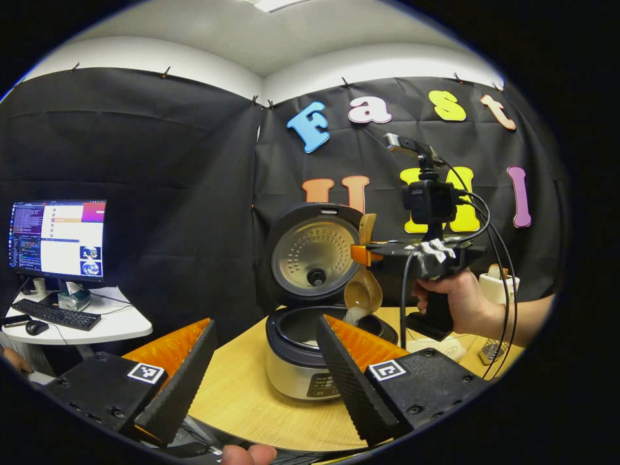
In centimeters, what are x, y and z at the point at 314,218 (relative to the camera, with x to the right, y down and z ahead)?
(0.9, -2.7, 35.8)

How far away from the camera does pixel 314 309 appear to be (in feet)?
1.295

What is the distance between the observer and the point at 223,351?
381 millimetres

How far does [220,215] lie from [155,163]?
41.6 cm

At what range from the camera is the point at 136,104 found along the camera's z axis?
0.466m

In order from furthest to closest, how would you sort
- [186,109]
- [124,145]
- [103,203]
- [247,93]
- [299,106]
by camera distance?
[247,93], [299,106], [186,109], [124,145], [103,203]

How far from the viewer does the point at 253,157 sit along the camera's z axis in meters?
1.036

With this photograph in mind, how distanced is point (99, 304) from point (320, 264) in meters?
0.716

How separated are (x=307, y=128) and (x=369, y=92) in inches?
16.71

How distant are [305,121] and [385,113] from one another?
0.435m

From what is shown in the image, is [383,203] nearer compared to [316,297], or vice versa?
[316,297]

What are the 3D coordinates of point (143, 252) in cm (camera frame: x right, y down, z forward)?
(-67.7, 9.4, 63.9)

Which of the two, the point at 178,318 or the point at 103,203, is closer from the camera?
the point at 103,203

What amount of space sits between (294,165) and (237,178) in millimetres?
301

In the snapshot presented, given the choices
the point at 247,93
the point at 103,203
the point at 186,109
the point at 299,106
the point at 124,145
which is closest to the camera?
the point at 103,203

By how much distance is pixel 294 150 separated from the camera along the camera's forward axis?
1008 millimetres

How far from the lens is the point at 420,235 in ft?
2.355

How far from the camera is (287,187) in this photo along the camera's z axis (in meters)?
0.988

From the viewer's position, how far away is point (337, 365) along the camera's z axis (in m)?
0.094

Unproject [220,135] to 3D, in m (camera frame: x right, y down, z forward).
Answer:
(-0.433, -0.572, 0.874)

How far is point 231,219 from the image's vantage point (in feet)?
3.065

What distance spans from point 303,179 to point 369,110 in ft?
1.765

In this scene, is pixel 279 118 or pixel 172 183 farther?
pixel 279 118
